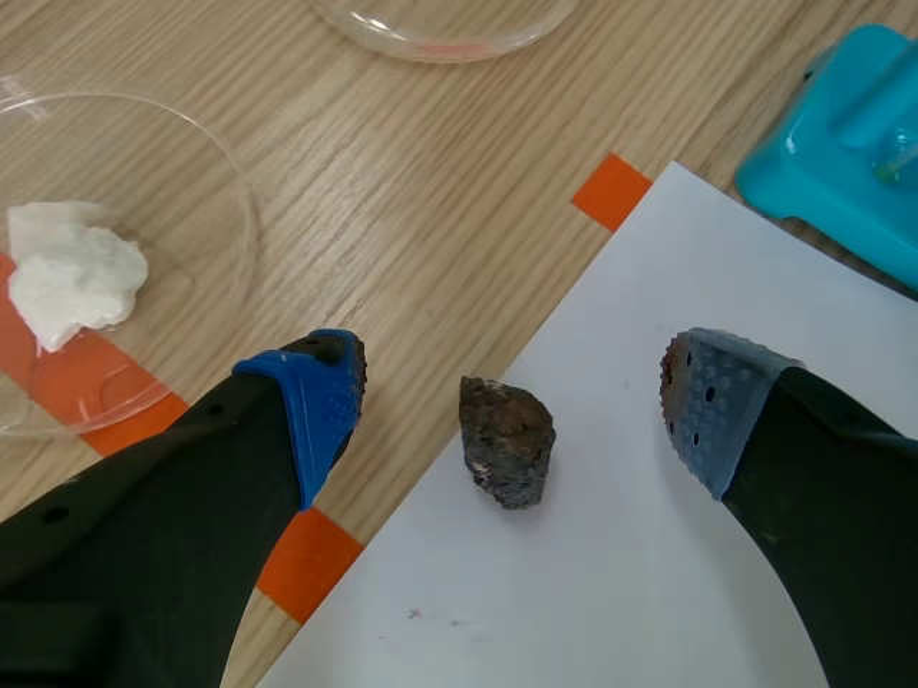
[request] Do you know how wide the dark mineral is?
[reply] 0.018 m
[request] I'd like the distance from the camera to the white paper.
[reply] About 0.120 m from the camera.
